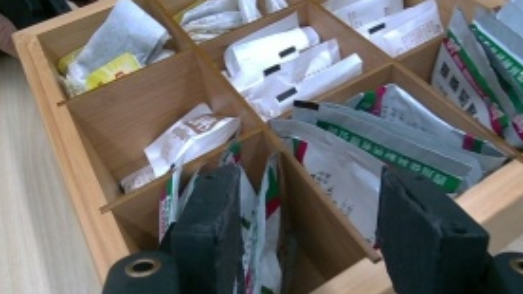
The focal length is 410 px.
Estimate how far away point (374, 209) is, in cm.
15.9
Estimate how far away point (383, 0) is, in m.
0.244
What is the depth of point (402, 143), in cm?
15.5
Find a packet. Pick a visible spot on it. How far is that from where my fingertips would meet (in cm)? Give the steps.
Where the fingertips would meet: pixel (306, 202), depth ≈ 11.2 cm
Packet: pixel (387, 103), depth ≈ 18.5 cm
Ahead = object depth − fingertip depth = 18.5 − 11.2 = 7.3 cm
Right of the fingertips ≈ 4.3 cm
Down from the fingertips ≈ -3.9 cm
Total distance = √(ahead² + right² + down²) = √(7.3² + 4.3² + (-3.9)²) = 9.3 cm
